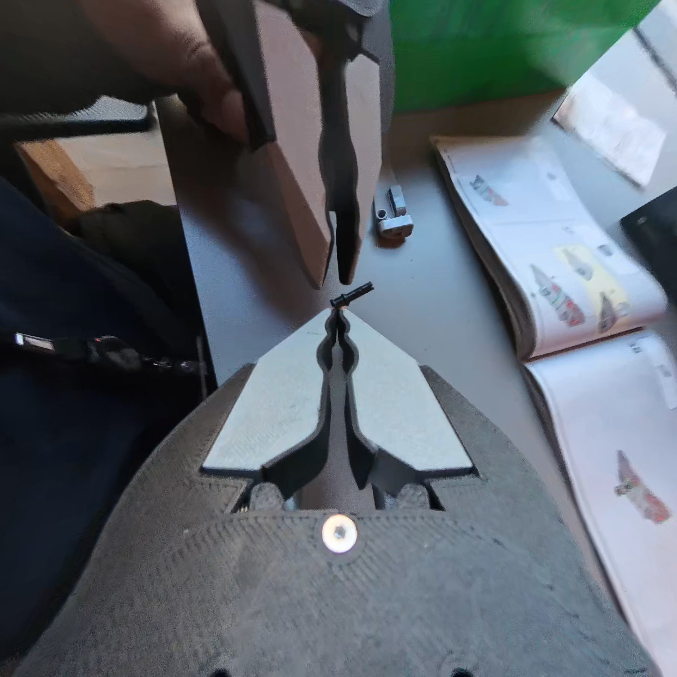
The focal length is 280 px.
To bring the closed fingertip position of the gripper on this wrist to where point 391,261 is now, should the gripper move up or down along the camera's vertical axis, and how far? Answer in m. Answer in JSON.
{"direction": "up", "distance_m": 0.039}

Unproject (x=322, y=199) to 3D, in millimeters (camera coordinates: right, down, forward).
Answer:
(-7, -61, 125)

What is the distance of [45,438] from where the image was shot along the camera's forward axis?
0.484 feet

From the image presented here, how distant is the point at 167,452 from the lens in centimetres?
6.7

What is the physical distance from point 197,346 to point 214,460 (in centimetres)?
22.5

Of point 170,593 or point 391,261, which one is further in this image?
point 391,261

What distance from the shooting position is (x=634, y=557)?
17.2 cm

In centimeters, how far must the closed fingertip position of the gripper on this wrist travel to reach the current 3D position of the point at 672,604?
26.4

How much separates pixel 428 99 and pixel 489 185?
90 millimetres

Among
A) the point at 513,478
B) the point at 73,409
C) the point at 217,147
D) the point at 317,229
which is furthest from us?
the point at 217,147

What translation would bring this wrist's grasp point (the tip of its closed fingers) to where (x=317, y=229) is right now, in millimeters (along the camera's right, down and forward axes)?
(-9, -35, -26)

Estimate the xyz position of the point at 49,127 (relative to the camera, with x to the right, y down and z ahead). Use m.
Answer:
(-0.259, -0.189, 0.255)

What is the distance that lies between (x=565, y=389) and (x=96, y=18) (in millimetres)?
326

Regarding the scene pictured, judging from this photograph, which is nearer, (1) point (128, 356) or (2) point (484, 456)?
(2) point (484, 456)

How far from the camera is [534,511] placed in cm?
5.7

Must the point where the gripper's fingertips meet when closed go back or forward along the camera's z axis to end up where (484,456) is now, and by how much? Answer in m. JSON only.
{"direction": "back", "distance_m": 0.085}

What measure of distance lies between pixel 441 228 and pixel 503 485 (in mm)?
196

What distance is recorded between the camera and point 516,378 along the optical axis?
7.54 inches

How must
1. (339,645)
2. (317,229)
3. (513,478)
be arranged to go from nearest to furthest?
(339,645) < (513,478) < (317,229)

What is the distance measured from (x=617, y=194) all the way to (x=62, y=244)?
1.511ft

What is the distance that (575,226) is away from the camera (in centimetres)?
23.4

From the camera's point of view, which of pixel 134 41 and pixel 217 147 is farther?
pixel 217 147

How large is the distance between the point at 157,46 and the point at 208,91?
0.026 metres

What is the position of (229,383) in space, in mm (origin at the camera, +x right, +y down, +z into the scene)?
(-34, 14, 87)

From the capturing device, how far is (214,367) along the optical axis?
152 mm

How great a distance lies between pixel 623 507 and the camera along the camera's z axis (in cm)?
17.9

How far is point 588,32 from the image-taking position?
0.233 m
